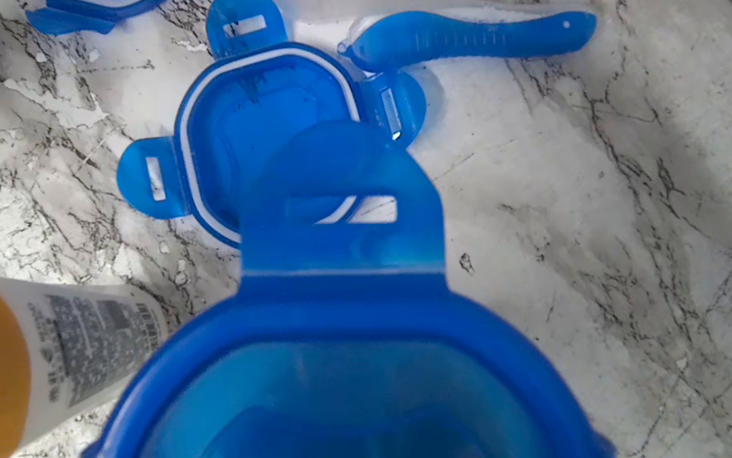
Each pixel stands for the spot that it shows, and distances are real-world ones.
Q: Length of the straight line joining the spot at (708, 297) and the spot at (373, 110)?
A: ~6.4 inches
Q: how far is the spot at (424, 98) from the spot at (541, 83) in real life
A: 2.2 inches or so.
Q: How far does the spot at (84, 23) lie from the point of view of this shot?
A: It's 9.5 inches away.
